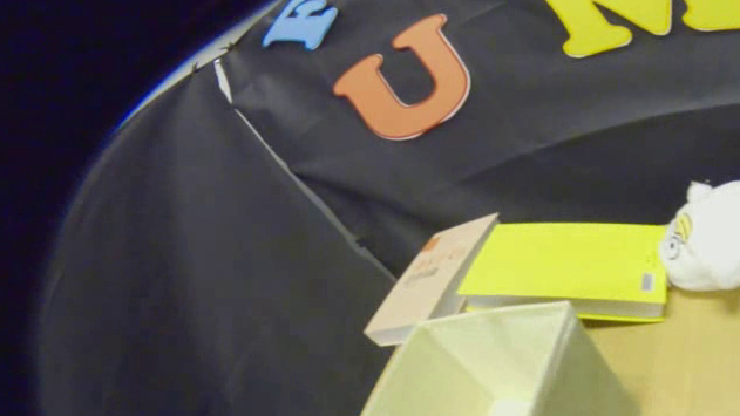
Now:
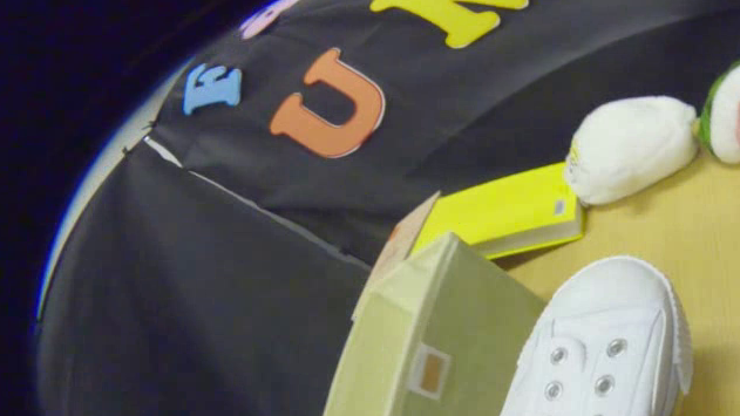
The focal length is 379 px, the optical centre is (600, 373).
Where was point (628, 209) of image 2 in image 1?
[717, 303]
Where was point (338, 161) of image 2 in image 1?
[390, 144]
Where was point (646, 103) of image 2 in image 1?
out of view
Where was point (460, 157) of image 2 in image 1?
[526, 181]
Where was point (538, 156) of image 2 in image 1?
[610, 204]
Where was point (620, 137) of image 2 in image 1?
out of view
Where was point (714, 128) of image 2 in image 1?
out of view
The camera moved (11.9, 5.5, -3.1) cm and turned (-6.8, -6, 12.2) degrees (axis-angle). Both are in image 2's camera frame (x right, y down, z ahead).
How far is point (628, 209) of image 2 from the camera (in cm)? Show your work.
In image 1: (717, 303)
Lens distortion: too large to triangulate
Depth by eye ≈ 42.5 cm
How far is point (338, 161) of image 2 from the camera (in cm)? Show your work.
In image 1: (390, 144)
Lens distortion: too large to triangulate
Depth by eye ≈ 54.9 cm
